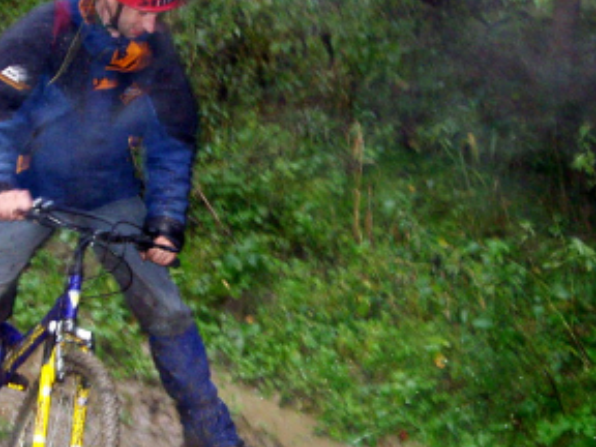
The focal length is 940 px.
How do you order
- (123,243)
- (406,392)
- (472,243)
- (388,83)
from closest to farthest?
(123,243) → (406,392) → (472,243) → (388,83)

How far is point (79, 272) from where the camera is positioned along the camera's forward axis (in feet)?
13.3

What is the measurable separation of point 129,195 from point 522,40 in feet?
17.1

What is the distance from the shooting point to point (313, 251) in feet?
25.5

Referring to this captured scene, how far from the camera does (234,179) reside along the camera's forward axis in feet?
26.9

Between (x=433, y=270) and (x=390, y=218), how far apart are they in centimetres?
73

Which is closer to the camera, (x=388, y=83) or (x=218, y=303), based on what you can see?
(x=218, y=303)

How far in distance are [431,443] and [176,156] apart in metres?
2.69

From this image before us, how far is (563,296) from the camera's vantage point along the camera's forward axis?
6.83 m

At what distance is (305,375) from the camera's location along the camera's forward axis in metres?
6.49

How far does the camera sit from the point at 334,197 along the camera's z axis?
27.0ft

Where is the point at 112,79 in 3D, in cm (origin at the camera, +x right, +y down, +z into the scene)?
(-85, -66, 428)

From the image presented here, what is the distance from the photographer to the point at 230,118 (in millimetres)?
9040

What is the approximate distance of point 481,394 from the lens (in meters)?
6.34

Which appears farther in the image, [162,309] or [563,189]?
[563,189]

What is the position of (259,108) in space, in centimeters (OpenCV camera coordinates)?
(-38, -111, 917)

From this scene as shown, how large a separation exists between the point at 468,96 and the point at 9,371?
226 inches

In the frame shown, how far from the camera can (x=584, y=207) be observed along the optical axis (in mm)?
7929

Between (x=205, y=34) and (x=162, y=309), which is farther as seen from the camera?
(x=205, y=34)

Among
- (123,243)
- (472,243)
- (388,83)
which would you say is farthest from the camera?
(388,83)

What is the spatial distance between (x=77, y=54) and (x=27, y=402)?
1601 mm

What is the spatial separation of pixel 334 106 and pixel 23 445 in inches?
222

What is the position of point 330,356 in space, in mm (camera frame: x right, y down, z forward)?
(220, 947, 6665)
